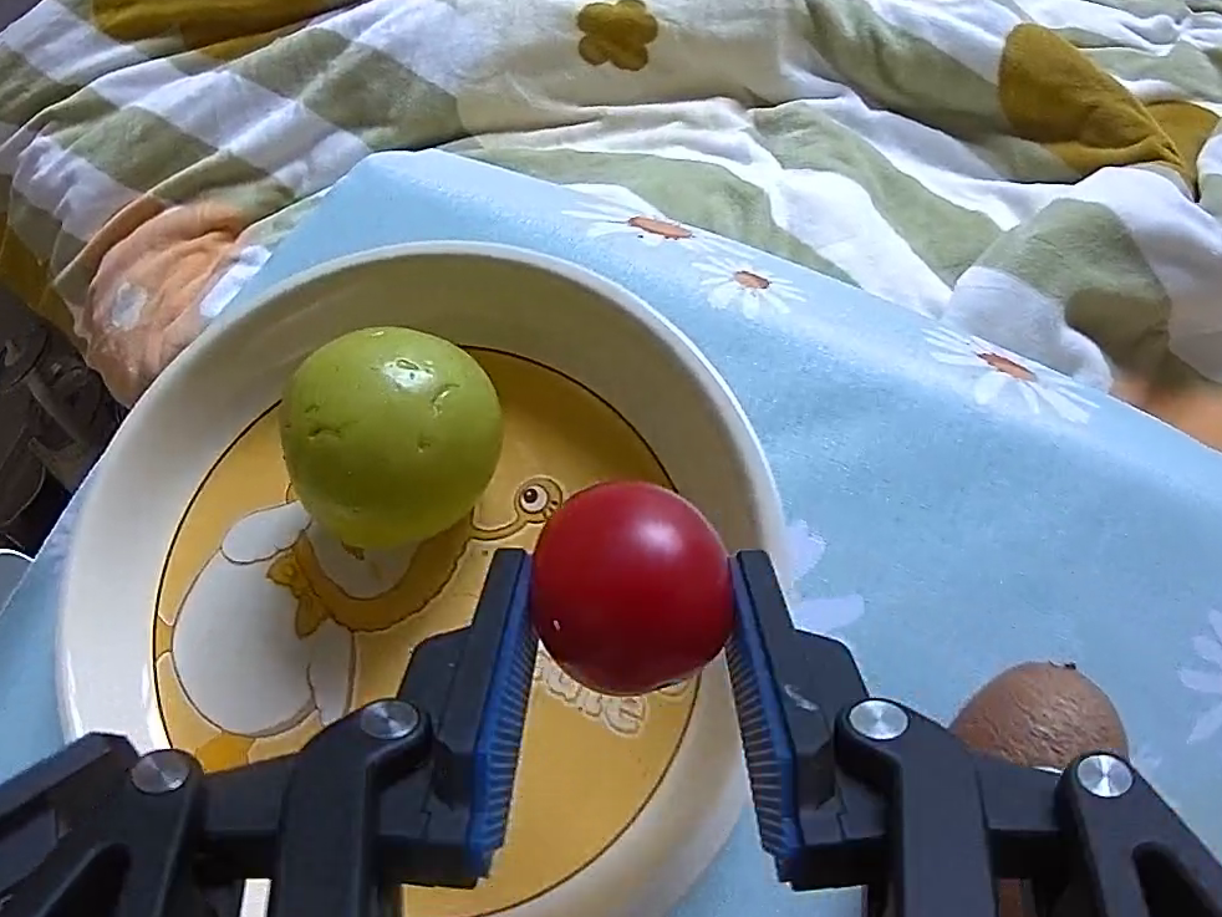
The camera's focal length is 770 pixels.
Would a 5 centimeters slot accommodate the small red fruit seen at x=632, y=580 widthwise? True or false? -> True
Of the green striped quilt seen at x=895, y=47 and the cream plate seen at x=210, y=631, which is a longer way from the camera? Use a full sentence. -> As for the green striped quilt seen at x=895, y=47 and the cream plate seen at x=210, y=631, the farther away is the green striped quilt.
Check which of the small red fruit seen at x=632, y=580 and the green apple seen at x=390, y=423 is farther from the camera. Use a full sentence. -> Between the small red fruit seen at x=632, y=580 and the green apple seen at x=390, y=423, the one lying at greater depth is the green apple.
